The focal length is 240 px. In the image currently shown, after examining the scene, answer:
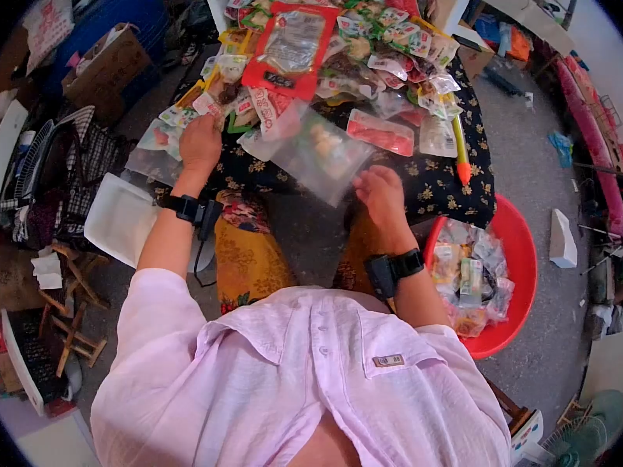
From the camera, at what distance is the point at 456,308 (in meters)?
0.755

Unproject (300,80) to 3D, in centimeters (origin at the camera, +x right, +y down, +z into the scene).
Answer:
(-2.2, -30.8, 40.7)

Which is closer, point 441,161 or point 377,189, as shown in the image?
point 377,189

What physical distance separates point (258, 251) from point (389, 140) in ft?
1.110

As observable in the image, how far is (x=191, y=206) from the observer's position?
32.8cm

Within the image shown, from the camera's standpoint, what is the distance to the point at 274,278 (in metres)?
0.466

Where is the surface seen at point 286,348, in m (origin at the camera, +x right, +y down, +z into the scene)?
(-0.026, 0.120, 0.226)

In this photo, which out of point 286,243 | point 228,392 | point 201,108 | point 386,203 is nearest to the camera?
point 228,392

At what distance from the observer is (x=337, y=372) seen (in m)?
0.207

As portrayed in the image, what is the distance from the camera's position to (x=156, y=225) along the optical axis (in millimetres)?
294

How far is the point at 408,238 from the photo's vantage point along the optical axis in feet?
1.158

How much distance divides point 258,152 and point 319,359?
0.365 m

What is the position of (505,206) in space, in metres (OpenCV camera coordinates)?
(0.821, -0.116, 0.760)

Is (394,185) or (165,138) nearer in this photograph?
(394,185)

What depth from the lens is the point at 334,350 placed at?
23.5 cm

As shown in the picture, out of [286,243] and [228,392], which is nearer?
[228,392]

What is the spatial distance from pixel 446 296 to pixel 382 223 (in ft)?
2.053

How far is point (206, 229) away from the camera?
37.3 cm

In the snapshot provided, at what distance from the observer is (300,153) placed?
0.421 meters

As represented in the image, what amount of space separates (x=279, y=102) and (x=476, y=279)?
3.040 ft

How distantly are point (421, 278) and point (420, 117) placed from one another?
13.74 inches

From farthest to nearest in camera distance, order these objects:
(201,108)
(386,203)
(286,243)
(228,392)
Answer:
(286,243), (201,108), (386,203), (228,392)

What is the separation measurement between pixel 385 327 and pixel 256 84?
18.49 inches
